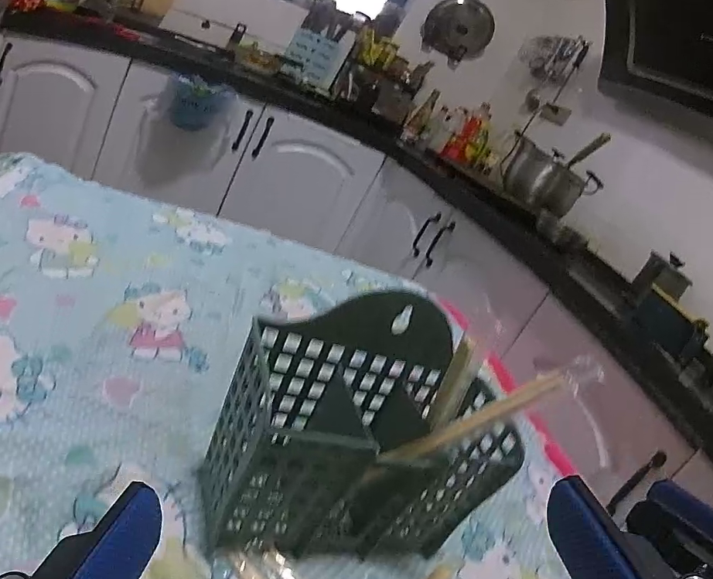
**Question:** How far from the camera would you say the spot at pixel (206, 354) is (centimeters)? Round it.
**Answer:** 39 centimeters

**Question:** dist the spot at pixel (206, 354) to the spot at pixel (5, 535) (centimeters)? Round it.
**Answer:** 24 centimeters

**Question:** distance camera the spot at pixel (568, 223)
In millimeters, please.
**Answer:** 1467 millimeters

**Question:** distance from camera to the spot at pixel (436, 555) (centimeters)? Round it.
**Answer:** 31 centimeters

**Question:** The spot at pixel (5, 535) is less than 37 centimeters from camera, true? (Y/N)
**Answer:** Y

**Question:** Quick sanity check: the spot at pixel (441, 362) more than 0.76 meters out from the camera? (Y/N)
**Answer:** N

